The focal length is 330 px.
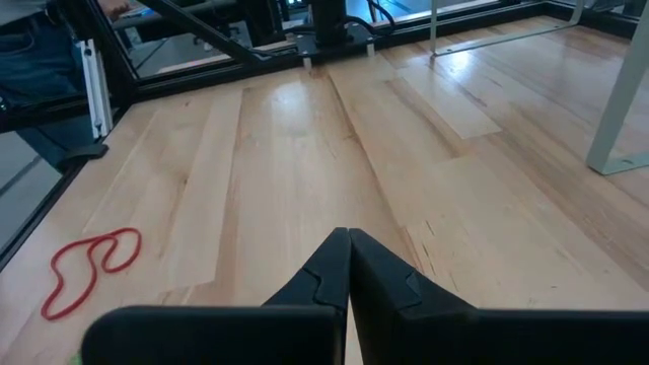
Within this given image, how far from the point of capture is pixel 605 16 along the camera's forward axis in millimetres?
461

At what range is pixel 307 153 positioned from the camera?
0.34 m

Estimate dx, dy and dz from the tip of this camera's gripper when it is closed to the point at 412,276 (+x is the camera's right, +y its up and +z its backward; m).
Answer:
(0.009, -0.001, 0.038)

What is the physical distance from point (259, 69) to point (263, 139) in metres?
0.23

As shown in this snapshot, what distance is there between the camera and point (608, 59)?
0.40 meters

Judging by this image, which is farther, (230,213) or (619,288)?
(230,213)

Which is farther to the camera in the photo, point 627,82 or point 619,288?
point 627,82

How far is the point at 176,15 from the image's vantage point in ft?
1.61

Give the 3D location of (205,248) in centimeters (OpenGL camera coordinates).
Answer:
(-9.2, -5.0, -25.9)

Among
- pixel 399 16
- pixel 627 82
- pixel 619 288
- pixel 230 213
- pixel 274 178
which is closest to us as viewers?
pixel 619 288

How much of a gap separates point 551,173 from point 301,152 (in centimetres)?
22.3

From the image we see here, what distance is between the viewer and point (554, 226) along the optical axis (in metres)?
0.22

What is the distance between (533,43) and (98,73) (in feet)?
2.12

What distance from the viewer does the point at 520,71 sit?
1.344 ft

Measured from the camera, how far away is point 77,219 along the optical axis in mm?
319

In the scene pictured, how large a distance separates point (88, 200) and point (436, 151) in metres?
0.36

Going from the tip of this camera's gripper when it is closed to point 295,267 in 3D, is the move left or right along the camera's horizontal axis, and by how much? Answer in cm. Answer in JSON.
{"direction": "left", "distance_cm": 2.9}

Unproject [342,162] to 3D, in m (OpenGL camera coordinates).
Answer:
(0.020, 0.022, -0.320)

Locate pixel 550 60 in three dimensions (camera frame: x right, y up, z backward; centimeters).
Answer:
(29.7, 16.3, -42.2)

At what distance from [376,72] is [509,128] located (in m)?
0.22

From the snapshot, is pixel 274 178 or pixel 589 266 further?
pixel 274 178

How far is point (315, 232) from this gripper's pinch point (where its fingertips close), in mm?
146

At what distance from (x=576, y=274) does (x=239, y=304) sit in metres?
0.21

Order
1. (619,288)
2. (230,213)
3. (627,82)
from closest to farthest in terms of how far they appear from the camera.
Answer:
(619,288) → (627,82) → (230,213)

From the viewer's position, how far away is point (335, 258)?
8.1cm

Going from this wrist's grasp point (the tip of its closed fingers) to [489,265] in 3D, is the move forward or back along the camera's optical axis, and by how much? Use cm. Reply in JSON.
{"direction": "forward", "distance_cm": 9.7}

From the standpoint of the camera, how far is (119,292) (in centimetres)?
23.9
